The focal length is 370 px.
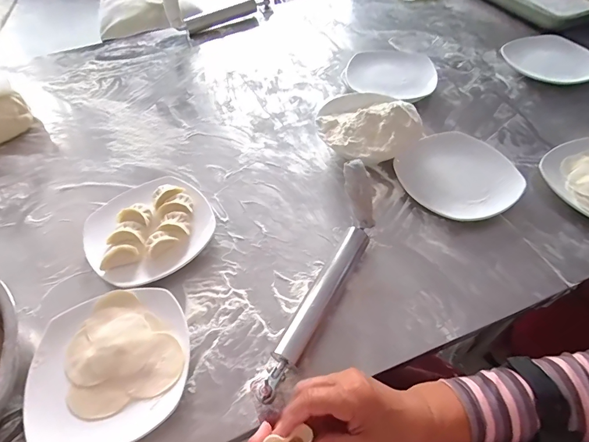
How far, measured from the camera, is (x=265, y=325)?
46.2cm

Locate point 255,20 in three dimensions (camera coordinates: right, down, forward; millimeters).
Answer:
(-109, -558, 1013)

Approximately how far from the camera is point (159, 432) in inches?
15.42

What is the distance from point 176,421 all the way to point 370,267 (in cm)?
30.1

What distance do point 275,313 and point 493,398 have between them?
253mm

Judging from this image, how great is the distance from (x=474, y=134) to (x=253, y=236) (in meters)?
0.462

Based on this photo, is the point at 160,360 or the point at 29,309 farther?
the point at 29,309

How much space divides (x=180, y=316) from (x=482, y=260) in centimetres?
41.3

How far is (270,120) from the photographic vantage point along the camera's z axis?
2.368 ft

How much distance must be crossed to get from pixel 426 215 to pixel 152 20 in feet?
4.244

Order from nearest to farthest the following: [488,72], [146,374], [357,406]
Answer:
1. [357,406]
2. [146,374]
3. [488,72]

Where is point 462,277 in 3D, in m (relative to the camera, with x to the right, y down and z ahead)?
(0.228, 0.077, 0.496)

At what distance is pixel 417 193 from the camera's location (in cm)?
56.5

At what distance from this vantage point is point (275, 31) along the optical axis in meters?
0.972

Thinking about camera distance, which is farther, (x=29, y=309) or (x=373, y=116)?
(x=373, y=116)

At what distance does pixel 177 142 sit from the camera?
0.689m

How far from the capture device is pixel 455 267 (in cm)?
50.8

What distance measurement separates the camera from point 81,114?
75.5 centimetres

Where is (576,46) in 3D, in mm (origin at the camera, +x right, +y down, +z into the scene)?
(639, -395, 827)

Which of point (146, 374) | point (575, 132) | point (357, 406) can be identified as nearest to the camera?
point (357, 406)

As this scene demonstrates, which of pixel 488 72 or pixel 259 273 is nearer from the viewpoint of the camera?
pixel 259 273

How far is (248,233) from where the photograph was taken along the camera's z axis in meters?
0.552

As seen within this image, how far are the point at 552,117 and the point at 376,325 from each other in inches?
22.85
